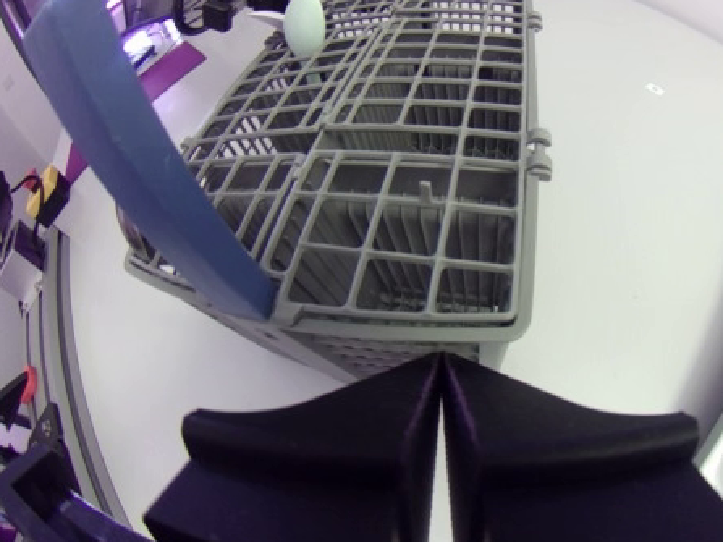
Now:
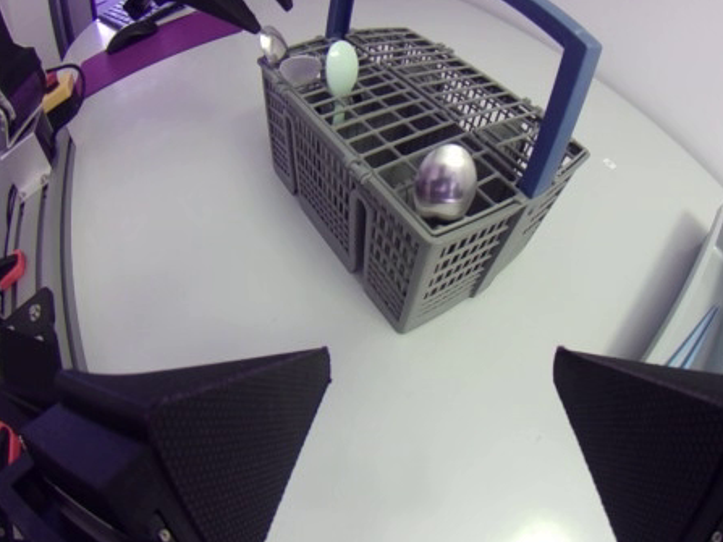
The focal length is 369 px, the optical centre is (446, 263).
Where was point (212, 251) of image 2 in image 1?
[186, 320]
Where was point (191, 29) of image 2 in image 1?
[166, 71]
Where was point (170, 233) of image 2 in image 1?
[150, 306]
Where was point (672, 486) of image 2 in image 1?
on the gripper
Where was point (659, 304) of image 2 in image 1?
out of view
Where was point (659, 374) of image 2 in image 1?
on the gripper
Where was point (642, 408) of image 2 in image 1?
on the gripper
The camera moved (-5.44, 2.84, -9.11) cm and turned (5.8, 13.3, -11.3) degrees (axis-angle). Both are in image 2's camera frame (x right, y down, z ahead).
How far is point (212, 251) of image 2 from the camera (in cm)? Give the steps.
In image 1: (186, 320)
Lens distortion: too large to triangulate
Depth by eye ≈ 25.9 cm
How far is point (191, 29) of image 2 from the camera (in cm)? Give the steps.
In image 1: (166, 71)
Lens distortion: too large to triangulate
Depth by eye ≈ 47.8 cm
